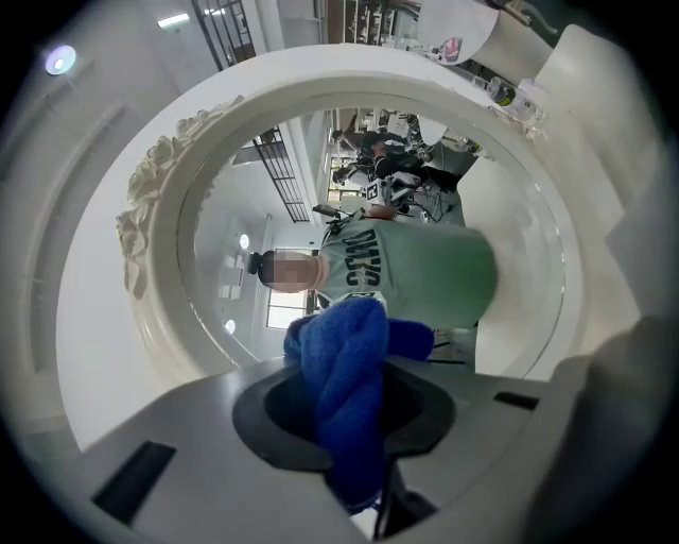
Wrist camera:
Input: How far apart, point to point, are the blue cloth at (346,329) and the surface at (232,345)? Give it in mm. A rough figure will do.
Output: about 105 mm
Input: Please report the distance between the lens and the surface at (306,383). Give it in mm. A rough figure will do.
Output: about 75 mm
Input: What is the depth value of the blue cloth at (346,329)? Give it in mm. A rough figure will do.
Output: about 85 mm
Input: So how far away from us is the surface at (203,309) in this picture? Give it in mm. A rough figure will do.
Output: about 117 mm
Input: Range to the surface at (232,345)? Give it in mm. A rough figure will do.
Output: about 116 mm
